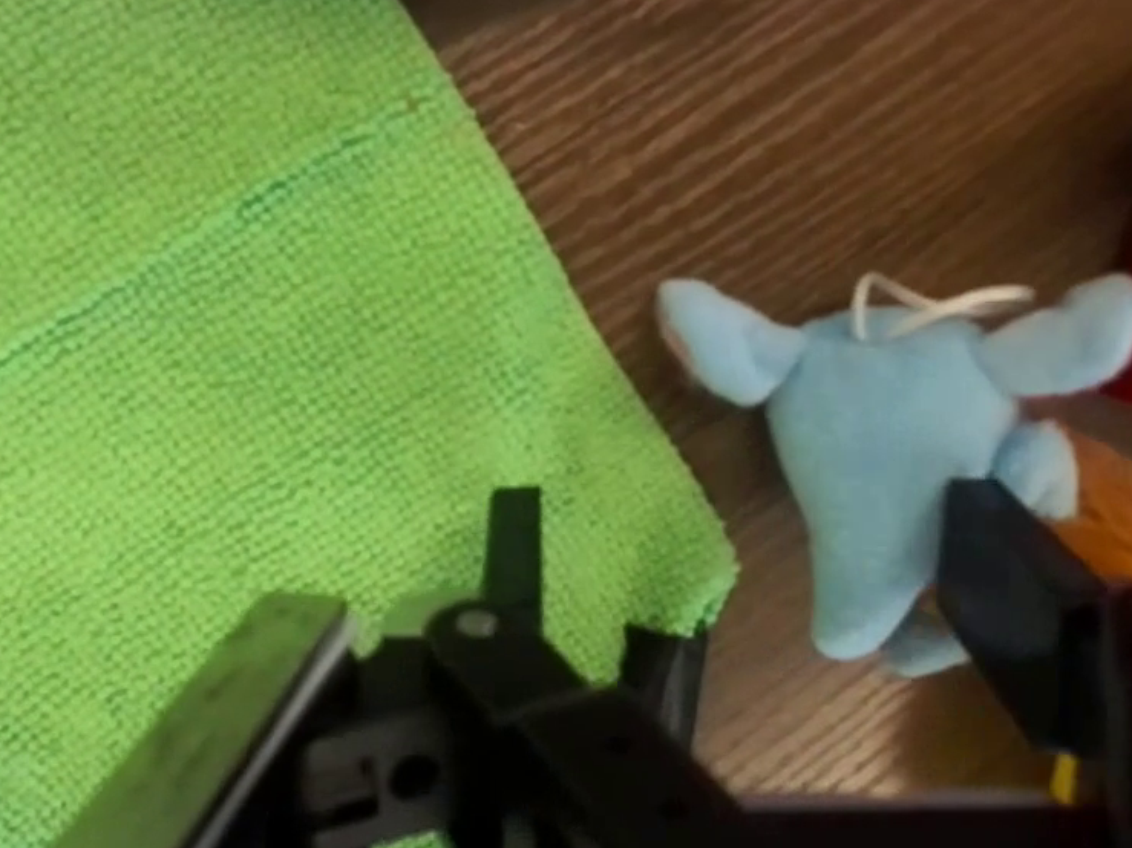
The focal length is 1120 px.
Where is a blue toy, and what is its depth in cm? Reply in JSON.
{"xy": [886, 447], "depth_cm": 16.6}
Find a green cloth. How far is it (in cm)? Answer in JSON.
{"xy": [126, 410], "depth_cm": 16.9}
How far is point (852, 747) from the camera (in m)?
0.206
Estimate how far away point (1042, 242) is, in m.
0.191
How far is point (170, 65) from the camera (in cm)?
16.0
